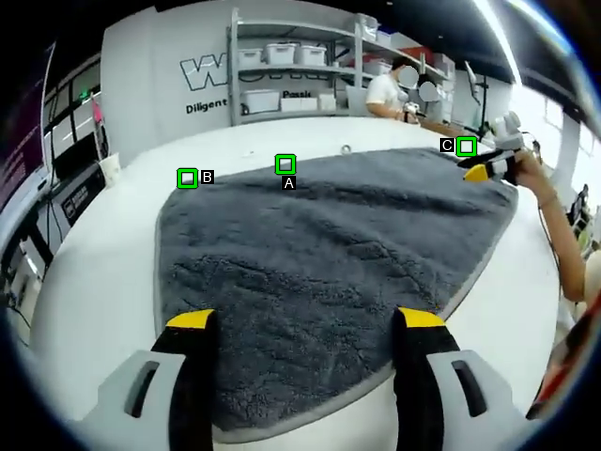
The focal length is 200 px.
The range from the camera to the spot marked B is 31.8 cm.
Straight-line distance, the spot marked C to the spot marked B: 114.6 cm.
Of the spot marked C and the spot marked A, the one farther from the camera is the spot marked C.
